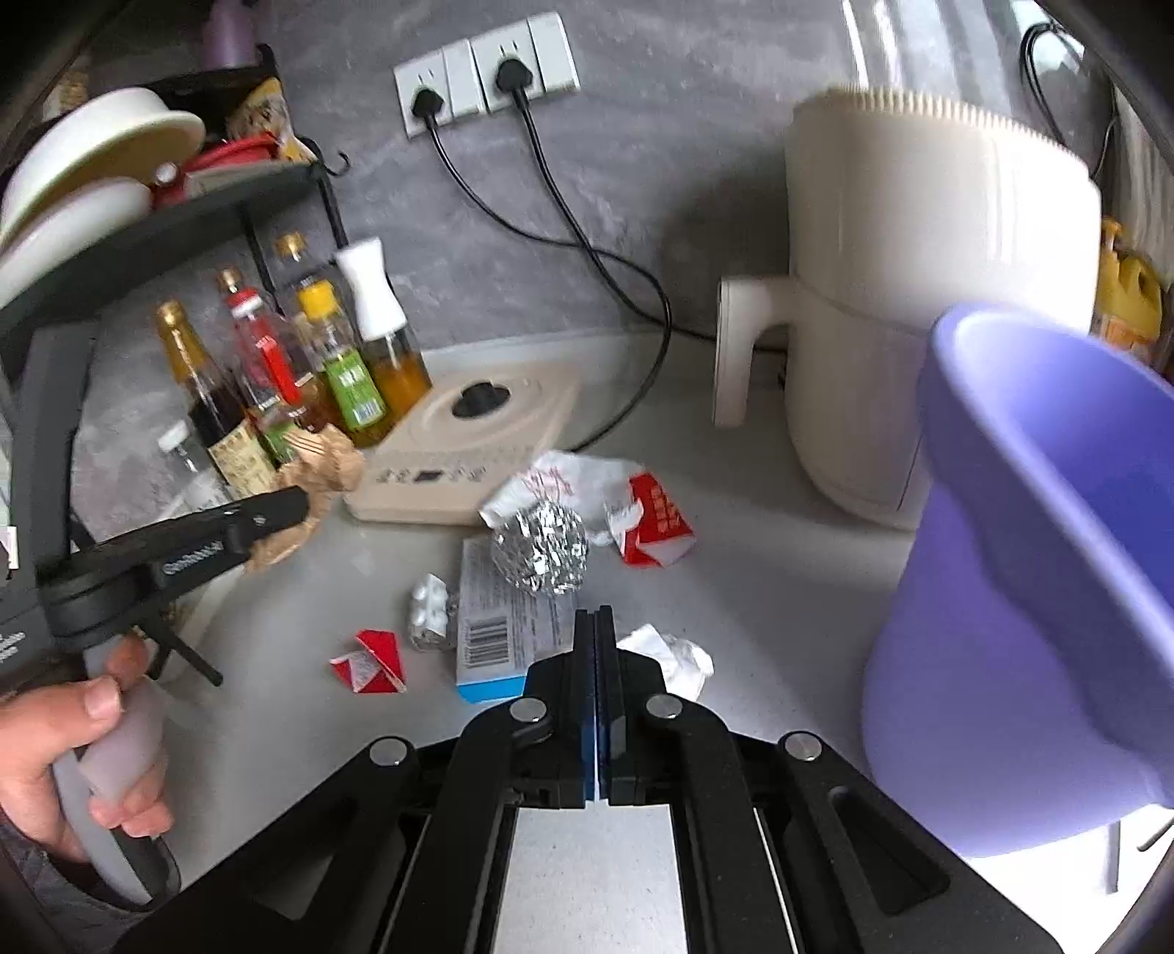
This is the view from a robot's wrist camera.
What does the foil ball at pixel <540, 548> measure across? Roughly 0.048 m.
